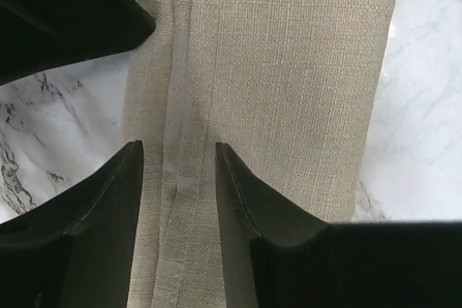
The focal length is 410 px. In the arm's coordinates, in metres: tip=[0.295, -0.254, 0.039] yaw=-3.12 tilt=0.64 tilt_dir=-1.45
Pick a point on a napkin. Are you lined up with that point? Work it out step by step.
Napkin: pixel (296, 3)
Spot straight below the gripper: (180, 145)
Offset right in the picture ≈ 0.041 m
Offset up in the picture ≈ 0.053 m
Picture right, in the arm's axes = (cos(yaw), sin(yaw)) = (cos(-3.12), sin(-3.12)) = (-1.000, -0.022)
Picture up, in the arm's axes = (-sin(yaw), cos(yaw)) = (0.022, -1.000)
Move = offset right * picture right + offset up * picture up = 0.041 * (-1.000, -0.022) + 0.053 * (0.022, -1.000) = (-0.040, -0.054) m
Target = tip + move = (0.295, -0.254) + (-0.040, -0.054) = (0.255, -0.308) m
Length of the move = sqrt((-0.040)^2 + (-0.054)^2) = 0.067 m
Lined up (within 0.02 m)? 0.067 >= 0.02, so no
